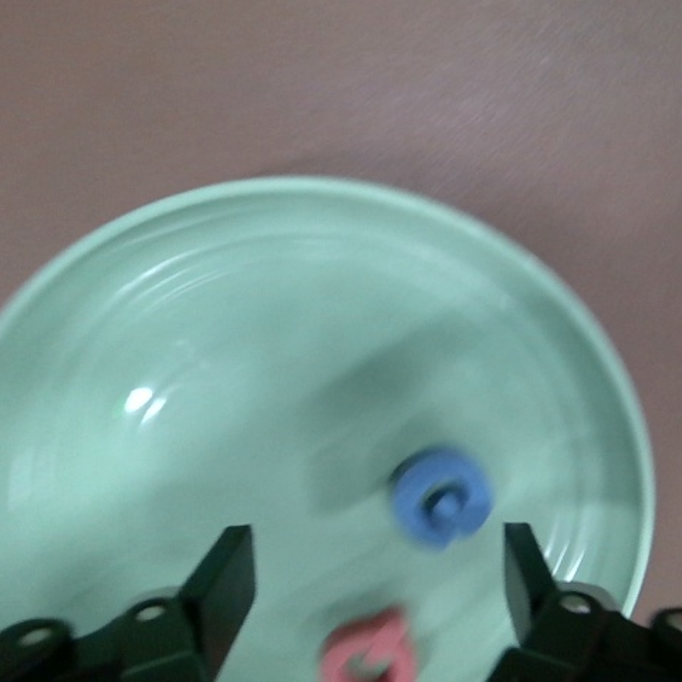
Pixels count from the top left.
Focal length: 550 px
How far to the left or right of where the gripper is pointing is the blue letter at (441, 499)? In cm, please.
1.9 centimeters right.
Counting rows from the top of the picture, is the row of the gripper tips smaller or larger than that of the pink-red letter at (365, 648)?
Smaller.
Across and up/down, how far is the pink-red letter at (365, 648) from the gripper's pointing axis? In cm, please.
0.5 centimeters left, 4.6 centimeters down.
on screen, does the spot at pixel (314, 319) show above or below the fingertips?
Above.
